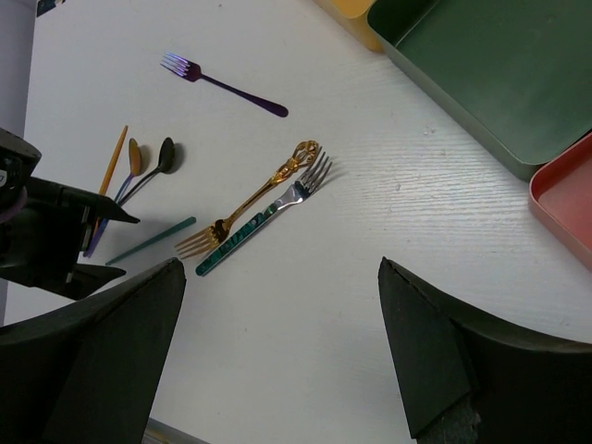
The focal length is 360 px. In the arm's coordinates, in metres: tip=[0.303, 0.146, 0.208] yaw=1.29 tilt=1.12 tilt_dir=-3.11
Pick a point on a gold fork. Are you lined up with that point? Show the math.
Gold fork: at (204, 240)
Where the gripper would land if it went straight down: (406, 274)
Offset right in the image: about -0.235 m
Offset up in the image: about 0.038 m
Image right, in the arm's axes = (cos(yaw), sin(yaw)) = (cos(1.29), sin(1.29)) = (0.277, 0.961)
Image up, in the arm's axes = (-sin(yaw), cos(yaw)) = (-0.961, 0.277)
Move = offset right * image right + offset up * image up = -0.235 * (0.277, 0.961) + 0.038 * (-0.961, 0.277) = (-0.102, -0.215) m
Target = tip + move = (0.303, 0.146) + (-0.102, -0.215) = (0.201, -0.069) m
Length of the move = sqrt((-0.102)^2 + (-0.215)^2) = 0.238 m
Lined up (within 0.02 m)? 0.238 >= 0.02, so no
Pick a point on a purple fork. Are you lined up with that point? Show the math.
Purple fork: at (188, 69)
Where the gripper would land if it went straight down: (406, 274)
Offset right in the image: about -0.273 m
Offset up in the image: about 0.267 m
Image right, in the arm's axes = (cos(yaw), sin(yaw)) = (cos(1.29), sin(1.29)) = (0.277, 0.961)
Image up, in the arm's axes = (-sin(yaw), cos(yaw)) = (-0.961, 0.277)
Move = offset right * image right + offset up * image up = -0.273 * (0.277, 0.961) + 0.267 * (-0.961, 0.277) = (-0.332, -0.188) m
Target = tip + move = (0.303, 0.146) + (-0.332, -0.188) = (-0.029, -0.042) m
Length of the move = sqrt((-0.332)^2 + (-0.188)^2) = 0.382 m
Lined up (within 0.02 m)? 0.382 >= 0.02, so no
